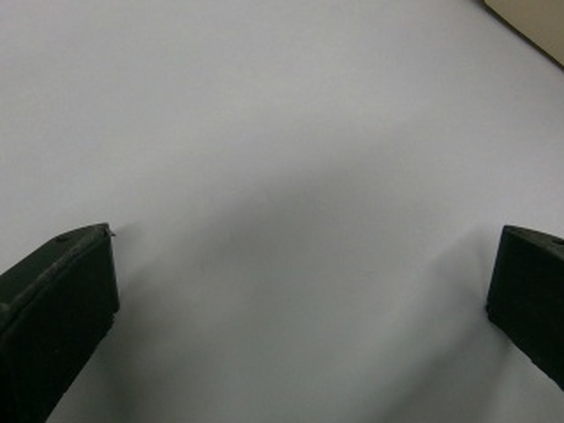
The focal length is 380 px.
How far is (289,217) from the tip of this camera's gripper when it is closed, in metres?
0.018

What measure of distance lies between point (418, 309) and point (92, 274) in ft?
0.311

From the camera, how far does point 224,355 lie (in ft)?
0.371

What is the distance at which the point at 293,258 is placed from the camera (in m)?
0.125

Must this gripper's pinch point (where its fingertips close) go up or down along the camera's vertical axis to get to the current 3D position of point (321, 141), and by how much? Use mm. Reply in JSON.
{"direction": "up", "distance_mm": 33}

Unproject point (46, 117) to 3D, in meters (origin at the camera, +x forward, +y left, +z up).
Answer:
(0.140, 0.089, 0.035)

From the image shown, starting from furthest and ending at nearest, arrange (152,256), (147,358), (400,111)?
(400,111) > (152,256) > (147,358)

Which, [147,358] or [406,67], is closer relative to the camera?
[147,358]

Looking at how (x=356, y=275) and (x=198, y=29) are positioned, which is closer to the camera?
(x=356, y=275)

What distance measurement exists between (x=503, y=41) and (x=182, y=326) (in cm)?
17.3

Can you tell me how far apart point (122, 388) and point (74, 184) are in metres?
0.075

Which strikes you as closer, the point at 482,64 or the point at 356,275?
the point at 356,275

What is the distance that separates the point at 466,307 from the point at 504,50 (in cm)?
12.1

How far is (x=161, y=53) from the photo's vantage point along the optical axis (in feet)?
0.505

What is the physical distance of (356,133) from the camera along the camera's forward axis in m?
0.144

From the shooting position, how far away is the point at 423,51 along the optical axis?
0.161m

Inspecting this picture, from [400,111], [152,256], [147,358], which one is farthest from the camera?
[400,111]

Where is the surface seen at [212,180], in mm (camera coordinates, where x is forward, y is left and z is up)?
(134, 25, 11)

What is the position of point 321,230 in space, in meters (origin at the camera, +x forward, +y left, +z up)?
(0.129, -0.013, -0.006)

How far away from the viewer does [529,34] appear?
0.541 feet

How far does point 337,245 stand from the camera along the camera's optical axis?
0.128 metres

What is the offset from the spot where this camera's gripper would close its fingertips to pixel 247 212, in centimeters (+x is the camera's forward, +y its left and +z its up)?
(1.7, 1.7, 0.7)

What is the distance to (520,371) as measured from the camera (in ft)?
0.310

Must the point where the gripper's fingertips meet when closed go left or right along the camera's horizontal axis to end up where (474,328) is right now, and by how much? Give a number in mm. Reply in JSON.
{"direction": "right", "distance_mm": 44}

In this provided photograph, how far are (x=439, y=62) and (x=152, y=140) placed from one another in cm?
12.0

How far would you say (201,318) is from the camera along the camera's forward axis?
117 mm

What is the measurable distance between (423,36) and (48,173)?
0.521 feet
